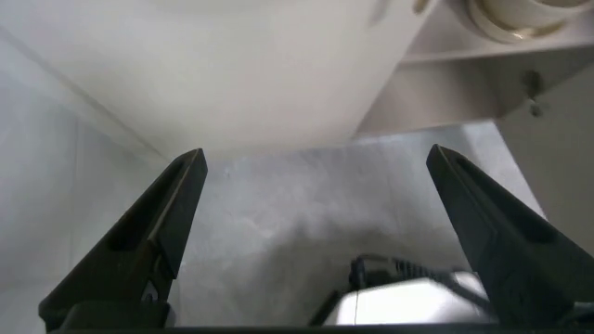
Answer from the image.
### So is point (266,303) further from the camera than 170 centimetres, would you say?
nope

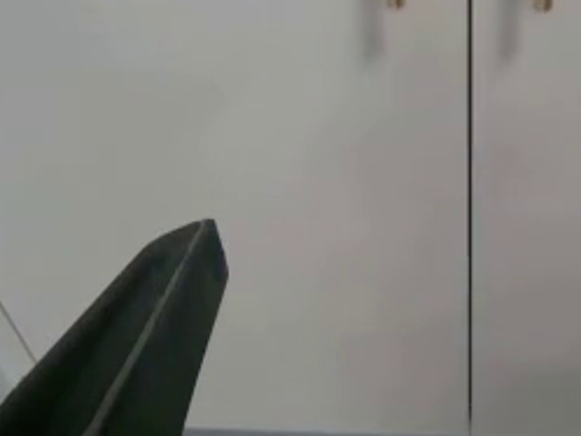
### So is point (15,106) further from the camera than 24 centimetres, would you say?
yep

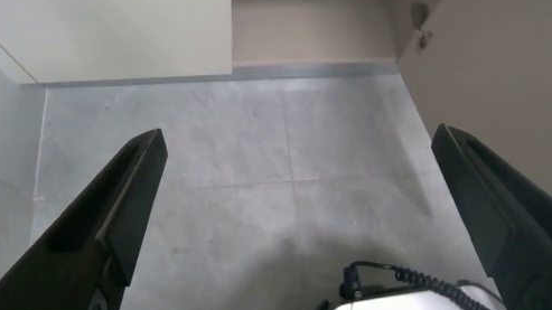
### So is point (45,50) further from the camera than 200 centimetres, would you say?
nope

